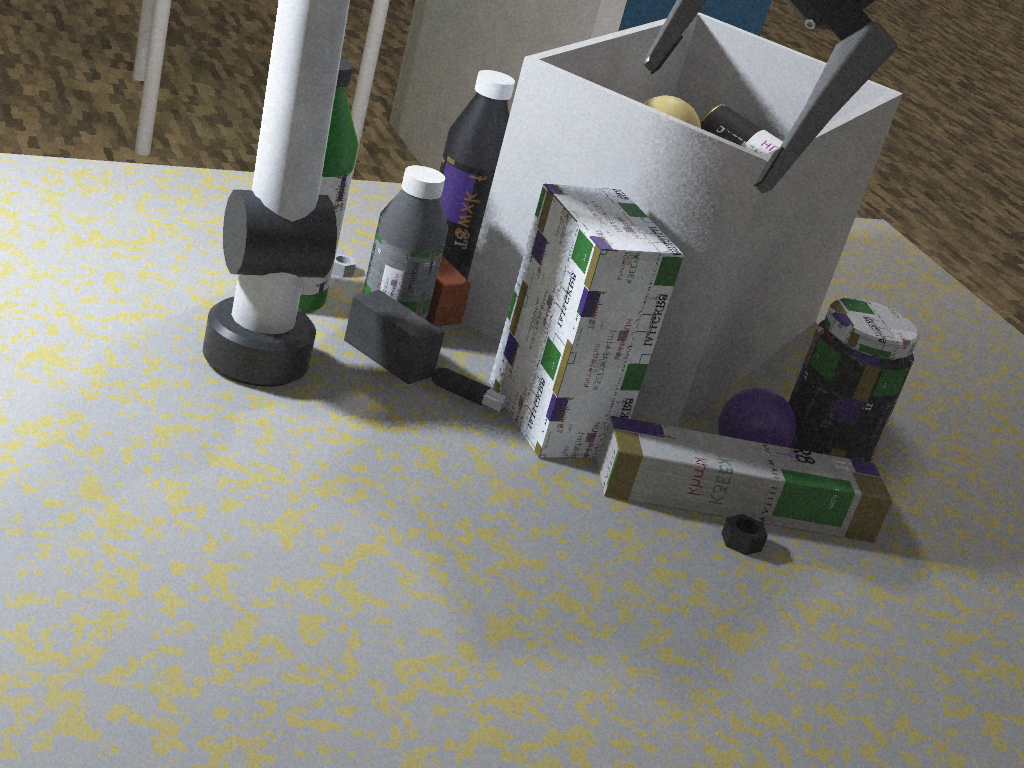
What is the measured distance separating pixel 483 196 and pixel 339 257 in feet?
0.415

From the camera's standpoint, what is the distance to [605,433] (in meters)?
1.080

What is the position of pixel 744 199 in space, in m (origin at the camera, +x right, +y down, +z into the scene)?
(0.161, -0.128, 1.069)

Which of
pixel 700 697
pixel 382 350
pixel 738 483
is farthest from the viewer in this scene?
pixel 382 350

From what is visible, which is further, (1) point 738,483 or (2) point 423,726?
(1) point 738,483

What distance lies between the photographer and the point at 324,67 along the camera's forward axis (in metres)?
0.984

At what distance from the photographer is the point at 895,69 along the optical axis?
475.6 cm

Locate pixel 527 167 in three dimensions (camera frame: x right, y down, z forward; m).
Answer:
(0.012, -0.161, 1.150)

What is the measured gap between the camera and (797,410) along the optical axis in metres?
1.154

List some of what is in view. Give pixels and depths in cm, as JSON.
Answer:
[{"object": "bottle", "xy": [410, 241], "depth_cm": 113.1}, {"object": "box", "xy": [742, 479], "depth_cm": 105.1}]

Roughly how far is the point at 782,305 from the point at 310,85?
46.5 cm

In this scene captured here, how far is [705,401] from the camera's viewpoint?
3.908ft

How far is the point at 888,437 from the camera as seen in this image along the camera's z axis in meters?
1.232

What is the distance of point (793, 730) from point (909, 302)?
0.704m

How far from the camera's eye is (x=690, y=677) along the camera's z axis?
0.902m

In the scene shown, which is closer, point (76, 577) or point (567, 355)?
point (76, 577)

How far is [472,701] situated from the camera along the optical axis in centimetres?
83.8

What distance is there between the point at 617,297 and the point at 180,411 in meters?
0.297
